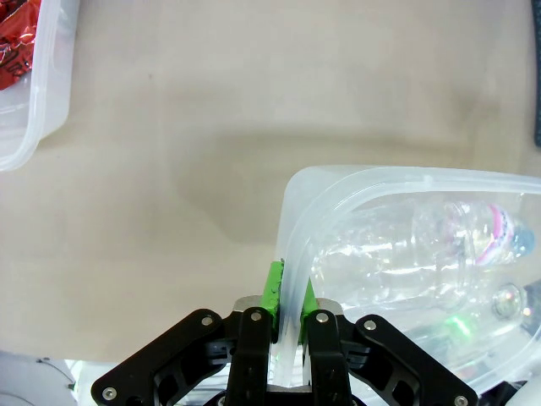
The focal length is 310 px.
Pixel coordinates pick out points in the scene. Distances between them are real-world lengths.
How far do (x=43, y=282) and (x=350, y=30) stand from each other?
17.15 inches

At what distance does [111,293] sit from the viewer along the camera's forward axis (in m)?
0.304

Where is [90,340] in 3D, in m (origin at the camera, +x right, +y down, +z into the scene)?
(-0.230, 0.169, 0.317)

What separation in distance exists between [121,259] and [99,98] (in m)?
0.164

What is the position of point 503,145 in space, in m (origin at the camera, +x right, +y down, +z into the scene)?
(0.340, -0.091, 0.349)

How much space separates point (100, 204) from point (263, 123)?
0.179m

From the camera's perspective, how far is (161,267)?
30.6 cm

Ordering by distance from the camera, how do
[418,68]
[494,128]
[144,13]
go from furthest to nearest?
[494,128] > [418,68] > [144,13]

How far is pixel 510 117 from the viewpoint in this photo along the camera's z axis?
33.8cm

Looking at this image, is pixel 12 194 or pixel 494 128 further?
pixel 494 128

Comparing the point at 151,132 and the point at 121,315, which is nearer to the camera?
the point at 151,132

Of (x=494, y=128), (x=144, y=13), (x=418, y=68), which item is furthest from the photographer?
(x=494, y=128)

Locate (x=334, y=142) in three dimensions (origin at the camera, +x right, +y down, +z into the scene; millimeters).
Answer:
(64, -65, 300)

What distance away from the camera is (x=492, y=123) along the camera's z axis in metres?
0.333

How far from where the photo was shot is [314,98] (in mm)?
282

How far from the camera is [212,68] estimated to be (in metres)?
0.255

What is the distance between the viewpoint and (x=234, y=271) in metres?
0.324

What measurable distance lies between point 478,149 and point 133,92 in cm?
41.7

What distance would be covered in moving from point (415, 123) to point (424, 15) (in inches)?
5.19

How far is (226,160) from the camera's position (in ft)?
0.935

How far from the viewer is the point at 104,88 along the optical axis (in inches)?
9.41

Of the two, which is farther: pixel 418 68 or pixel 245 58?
pixel 418 68

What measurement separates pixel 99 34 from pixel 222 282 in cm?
28.4
